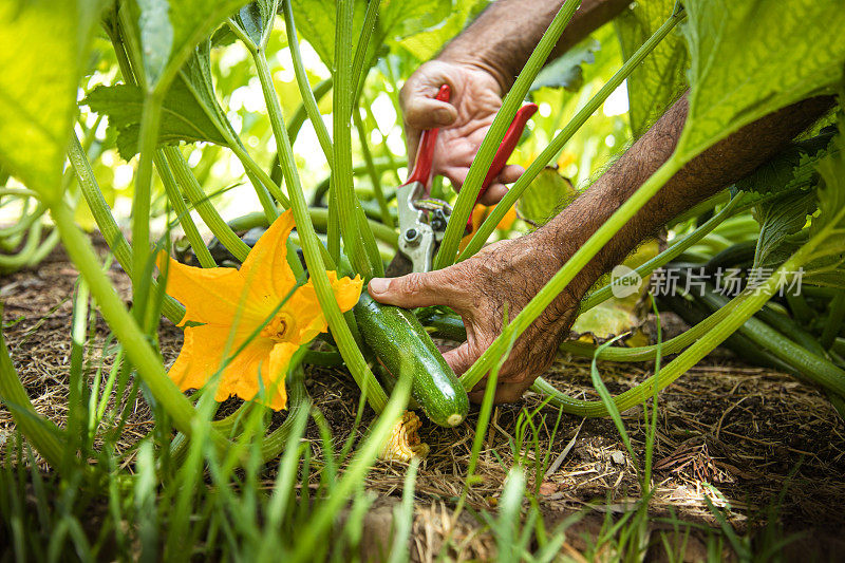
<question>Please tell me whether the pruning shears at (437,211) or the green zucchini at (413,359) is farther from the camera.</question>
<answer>the pruning shears</answer>
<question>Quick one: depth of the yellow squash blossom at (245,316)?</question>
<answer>51.9cm</answer>
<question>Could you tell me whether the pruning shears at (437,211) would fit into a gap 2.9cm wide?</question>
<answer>no</answer>
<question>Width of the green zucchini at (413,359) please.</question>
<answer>3.6cm</answer>
